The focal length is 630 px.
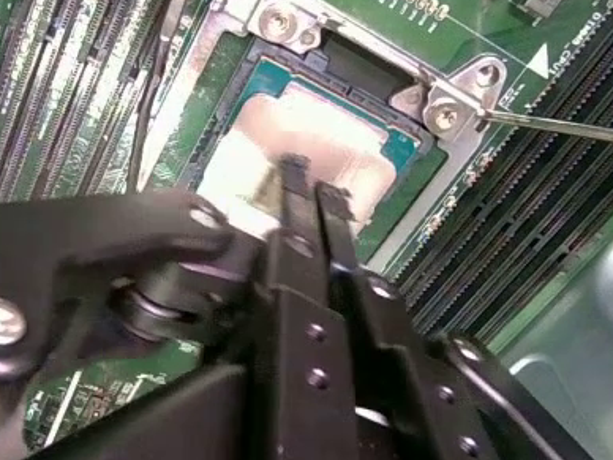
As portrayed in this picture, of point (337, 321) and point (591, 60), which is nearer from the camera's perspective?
point (337, 321)

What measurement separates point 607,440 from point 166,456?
134mm

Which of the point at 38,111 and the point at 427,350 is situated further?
the point at 38,111

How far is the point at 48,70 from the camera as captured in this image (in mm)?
145

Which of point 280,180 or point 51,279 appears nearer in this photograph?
point 51,279

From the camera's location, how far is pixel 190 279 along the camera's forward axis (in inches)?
4.10

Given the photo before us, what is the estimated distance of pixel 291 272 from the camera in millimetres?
109

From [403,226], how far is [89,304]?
10.1 centimetres

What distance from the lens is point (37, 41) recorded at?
0.462 feet

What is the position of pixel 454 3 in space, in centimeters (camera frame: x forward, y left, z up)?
(14.8, -3.3, 5.2)

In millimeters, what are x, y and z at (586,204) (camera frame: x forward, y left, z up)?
(177, -76, 7)

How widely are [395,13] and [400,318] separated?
0.239 ft

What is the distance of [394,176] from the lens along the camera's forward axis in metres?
0.161

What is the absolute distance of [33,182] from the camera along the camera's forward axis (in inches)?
6.24

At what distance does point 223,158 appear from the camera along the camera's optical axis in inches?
6.08

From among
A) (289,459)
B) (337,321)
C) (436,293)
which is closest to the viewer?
(289,459)

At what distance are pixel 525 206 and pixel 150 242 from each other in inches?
4.39

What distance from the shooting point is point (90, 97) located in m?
0.149

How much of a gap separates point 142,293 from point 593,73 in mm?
116

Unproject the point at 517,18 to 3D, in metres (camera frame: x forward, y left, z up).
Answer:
(0.151, -0.048, 0.049)

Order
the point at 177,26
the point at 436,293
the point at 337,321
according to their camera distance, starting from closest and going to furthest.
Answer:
the point at 337,321 < the point at 177,26 < the point at 436,293

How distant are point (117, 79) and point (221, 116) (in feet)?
0.086

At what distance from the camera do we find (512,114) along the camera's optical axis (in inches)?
5.89
